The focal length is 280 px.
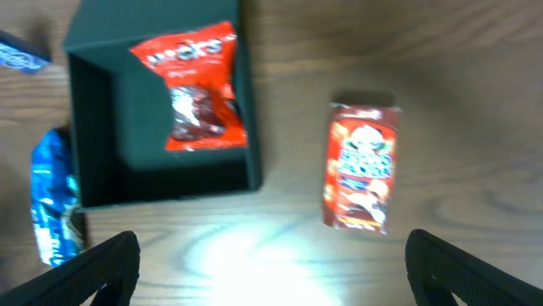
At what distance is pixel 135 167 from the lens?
1.227 feet

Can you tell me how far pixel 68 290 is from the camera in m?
0.07

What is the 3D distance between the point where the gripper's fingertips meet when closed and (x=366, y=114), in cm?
25.2

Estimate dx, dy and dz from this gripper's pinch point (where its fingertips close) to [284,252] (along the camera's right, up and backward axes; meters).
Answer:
(0.021, -0.096, -0.262)

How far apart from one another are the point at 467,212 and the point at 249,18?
1.237ft

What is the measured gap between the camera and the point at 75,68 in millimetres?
317

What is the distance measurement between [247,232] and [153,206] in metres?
0.13

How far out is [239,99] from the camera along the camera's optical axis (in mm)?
301

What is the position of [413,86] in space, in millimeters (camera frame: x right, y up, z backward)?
(185, 84, -351)

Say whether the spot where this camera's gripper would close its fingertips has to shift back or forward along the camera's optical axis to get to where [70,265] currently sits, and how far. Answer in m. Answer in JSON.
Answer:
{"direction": "back", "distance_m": 0.026}

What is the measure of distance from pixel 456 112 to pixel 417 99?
51 mm

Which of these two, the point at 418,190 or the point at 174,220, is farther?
the point at 174,220

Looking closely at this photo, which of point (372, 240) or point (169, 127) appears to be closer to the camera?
point (372, 240)

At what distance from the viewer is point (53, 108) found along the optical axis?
387mm

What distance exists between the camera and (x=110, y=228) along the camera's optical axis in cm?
37.5

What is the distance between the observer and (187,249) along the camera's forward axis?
36.6 cm

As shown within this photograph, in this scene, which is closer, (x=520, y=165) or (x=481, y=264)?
(x=481, y=264)

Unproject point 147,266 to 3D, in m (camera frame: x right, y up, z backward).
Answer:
(-0.165, -0.155, -0.370)

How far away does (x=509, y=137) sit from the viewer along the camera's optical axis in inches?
13.38

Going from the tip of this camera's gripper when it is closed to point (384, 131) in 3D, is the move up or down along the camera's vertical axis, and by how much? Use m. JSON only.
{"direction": "up", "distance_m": 0.058}

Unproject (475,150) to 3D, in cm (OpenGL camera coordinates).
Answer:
(26.0, 0.2, -34.2)

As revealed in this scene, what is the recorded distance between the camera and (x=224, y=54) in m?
0.31

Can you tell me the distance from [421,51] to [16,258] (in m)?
0.62

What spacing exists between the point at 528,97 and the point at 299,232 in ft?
1.09

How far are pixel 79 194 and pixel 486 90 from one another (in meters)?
0.50
